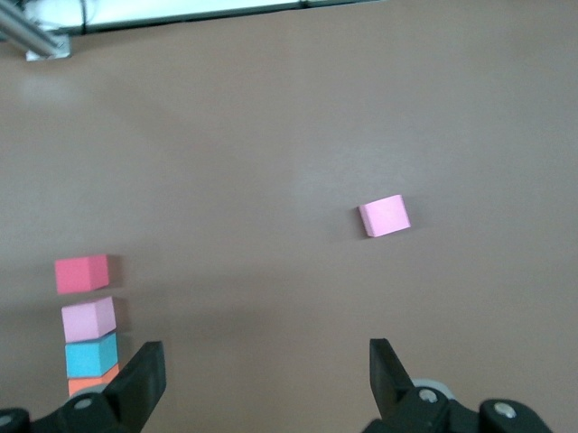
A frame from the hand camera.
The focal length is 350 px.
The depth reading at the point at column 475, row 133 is 648 millimeters.
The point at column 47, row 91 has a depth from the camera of 672 millimeters.
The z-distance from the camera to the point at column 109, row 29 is 679 millimeters.
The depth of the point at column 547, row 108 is 644 millimeters.
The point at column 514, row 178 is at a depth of 646 millimeters.
